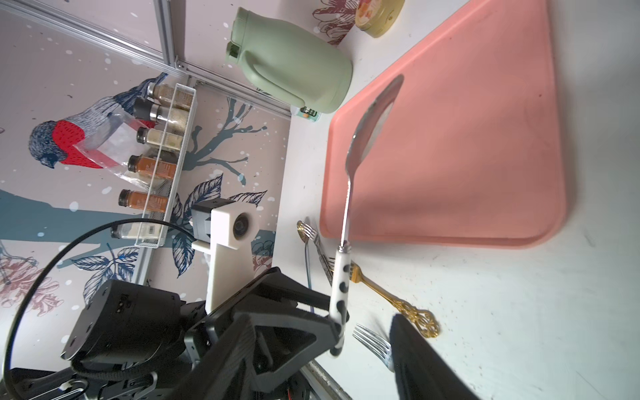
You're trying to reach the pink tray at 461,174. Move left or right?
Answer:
right
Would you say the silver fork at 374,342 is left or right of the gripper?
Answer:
right
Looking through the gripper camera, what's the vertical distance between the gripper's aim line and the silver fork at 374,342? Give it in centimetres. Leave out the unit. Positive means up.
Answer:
-22.4
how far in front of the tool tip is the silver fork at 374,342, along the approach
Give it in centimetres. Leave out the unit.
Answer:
13.7
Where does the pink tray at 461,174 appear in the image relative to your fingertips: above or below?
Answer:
above
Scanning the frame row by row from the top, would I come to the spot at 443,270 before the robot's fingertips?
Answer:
yes
